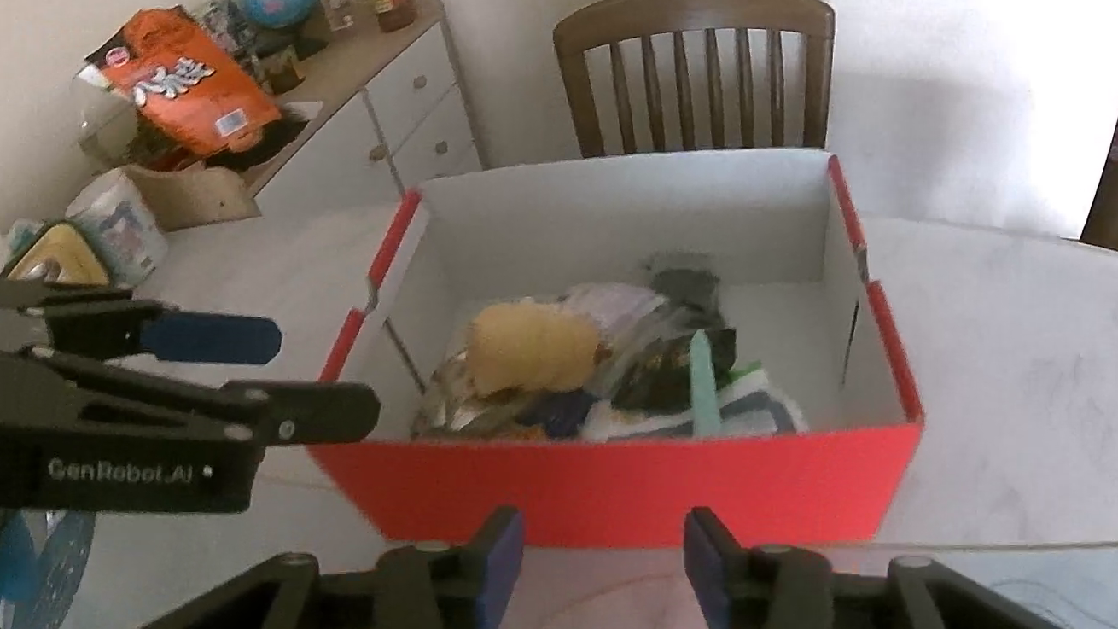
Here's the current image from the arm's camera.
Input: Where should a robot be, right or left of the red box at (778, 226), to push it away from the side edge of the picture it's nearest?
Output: Right.
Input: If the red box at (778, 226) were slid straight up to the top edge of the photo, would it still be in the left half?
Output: No.
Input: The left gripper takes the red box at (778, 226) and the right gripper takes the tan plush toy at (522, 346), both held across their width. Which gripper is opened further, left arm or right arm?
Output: Left arm.
